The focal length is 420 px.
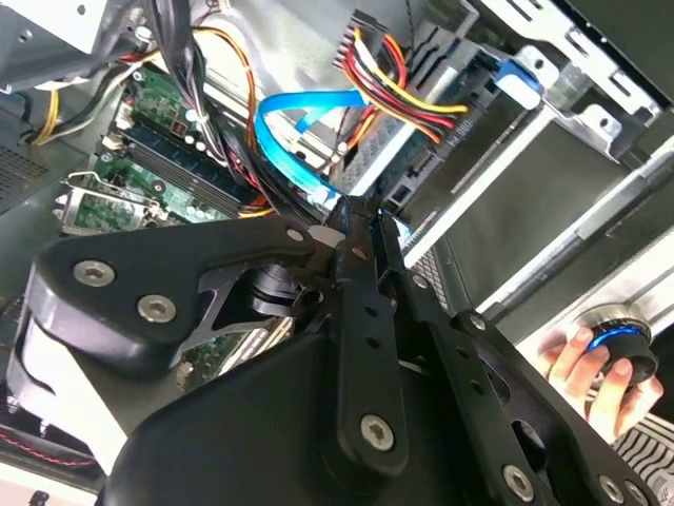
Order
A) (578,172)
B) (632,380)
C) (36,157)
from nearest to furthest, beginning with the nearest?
(578,172)
(36,157)
(632,380)

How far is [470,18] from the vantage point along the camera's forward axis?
0.176m

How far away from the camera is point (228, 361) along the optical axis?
13.45 inches

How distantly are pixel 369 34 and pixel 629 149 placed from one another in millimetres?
107

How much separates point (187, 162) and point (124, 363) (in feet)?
0.849

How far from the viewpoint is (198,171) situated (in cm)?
30.4

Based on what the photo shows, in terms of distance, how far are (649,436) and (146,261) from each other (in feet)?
2.660

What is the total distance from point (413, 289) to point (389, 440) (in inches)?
2.40

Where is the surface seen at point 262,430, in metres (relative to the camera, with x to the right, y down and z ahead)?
(-0.011, 0.027, 0.062)

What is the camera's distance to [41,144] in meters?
0.309

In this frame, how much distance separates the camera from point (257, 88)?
0.304 m

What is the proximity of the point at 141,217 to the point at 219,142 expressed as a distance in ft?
0.428

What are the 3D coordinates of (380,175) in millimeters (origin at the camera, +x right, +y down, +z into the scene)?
(21, -34, 190)

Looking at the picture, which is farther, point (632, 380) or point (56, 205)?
point (632, 380)

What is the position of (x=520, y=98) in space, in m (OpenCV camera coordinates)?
(0.067, -0.055, 0.150)

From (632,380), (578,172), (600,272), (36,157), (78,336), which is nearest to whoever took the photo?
(78,336)

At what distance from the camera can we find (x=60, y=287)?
0.212ft

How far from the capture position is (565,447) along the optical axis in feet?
0.281

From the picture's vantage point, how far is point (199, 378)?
16.36 inches

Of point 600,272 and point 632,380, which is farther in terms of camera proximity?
point 632,380

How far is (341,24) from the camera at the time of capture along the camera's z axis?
0.921ft

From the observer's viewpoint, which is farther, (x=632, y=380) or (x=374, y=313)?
(x=632, y=380)
